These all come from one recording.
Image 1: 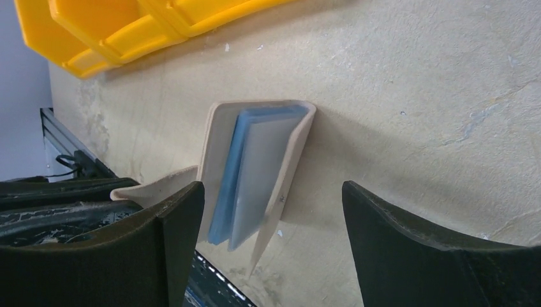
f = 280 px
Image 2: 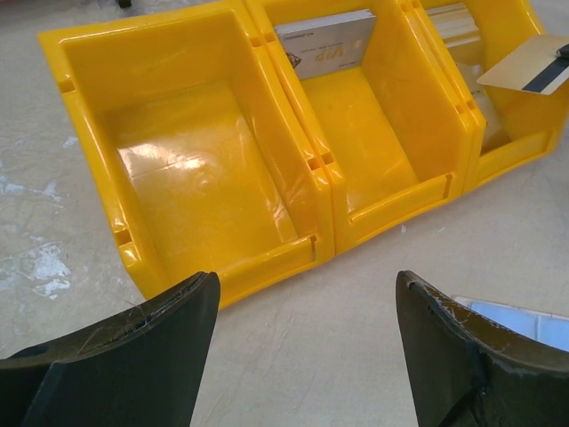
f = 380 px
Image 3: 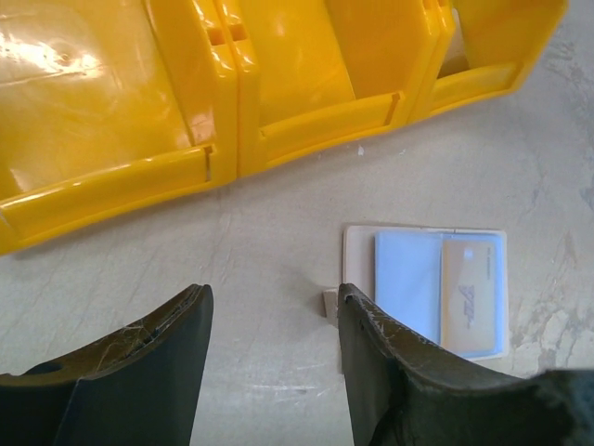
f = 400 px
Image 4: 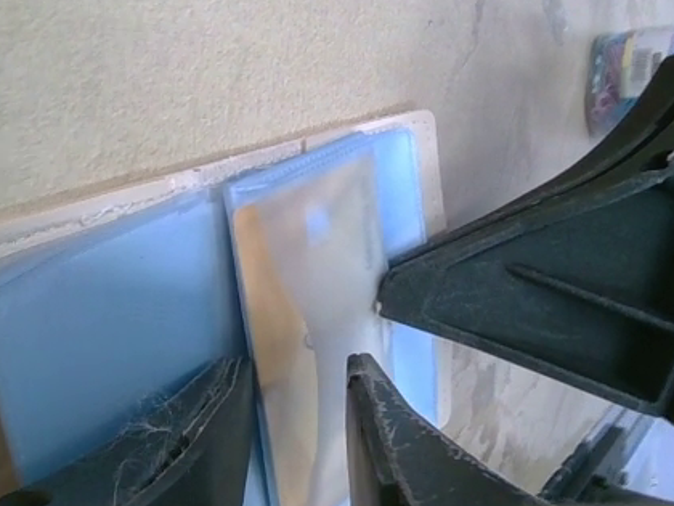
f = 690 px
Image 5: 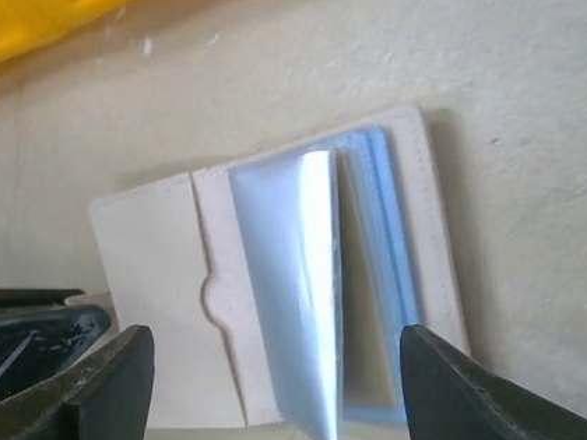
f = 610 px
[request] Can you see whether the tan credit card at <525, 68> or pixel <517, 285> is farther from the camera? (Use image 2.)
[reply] Pixel <517, 285>
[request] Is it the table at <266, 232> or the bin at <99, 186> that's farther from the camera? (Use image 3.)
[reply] The table
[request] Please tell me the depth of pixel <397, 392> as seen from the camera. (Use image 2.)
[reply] 283 millimeters
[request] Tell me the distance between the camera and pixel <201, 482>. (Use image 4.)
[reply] 91 millimeters
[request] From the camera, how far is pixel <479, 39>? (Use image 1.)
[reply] 134 millimeters
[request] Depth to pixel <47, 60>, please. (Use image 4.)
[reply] 109 millimeters
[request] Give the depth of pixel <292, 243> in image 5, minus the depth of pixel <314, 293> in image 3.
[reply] -51 millimeters
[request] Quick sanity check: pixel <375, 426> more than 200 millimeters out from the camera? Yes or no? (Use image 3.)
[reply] No
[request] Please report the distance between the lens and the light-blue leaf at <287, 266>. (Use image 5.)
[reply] 217 millimeters
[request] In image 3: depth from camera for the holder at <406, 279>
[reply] 279 millimeters
